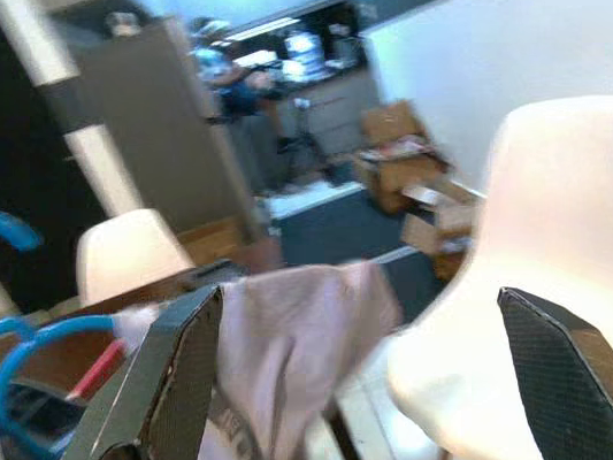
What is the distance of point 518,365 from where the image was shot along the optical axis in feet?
0.341

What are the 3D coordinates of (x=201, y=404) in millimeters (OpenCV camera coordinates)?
(-20, 34, 90)

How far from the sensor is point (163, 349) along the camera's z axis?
0.271 feet

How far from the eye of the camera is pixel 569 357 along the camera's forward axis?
80mm

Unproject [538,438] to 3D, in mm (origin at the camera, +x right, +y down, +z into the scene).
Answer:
(47, 43, 92)

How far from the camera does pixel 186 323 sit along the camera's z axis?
3.50 inches

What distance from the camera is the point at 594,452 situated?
73 mm

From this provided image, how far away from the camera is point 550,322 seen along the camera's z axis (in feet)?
0.287

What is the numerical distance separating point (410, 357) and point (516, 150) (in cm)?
44.4

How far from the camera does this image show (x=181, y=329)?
0.087 m

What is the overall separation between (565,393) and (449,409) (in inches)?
30.36

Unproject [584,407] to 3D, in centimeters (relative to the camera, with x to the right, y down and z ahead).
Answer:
(4.6, 2.9, 7.5)

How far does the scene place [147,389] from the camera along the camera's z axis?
0.245ft

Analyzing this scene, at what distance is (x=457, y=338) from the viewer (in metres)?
0.886

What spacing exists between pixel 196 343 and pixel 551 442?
0.071 meters

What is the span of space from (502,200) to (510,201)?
0.66 inches

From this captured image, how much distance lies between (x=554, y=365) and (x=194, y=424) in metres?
0.068

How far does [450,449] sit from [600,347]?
74.8 centimetres
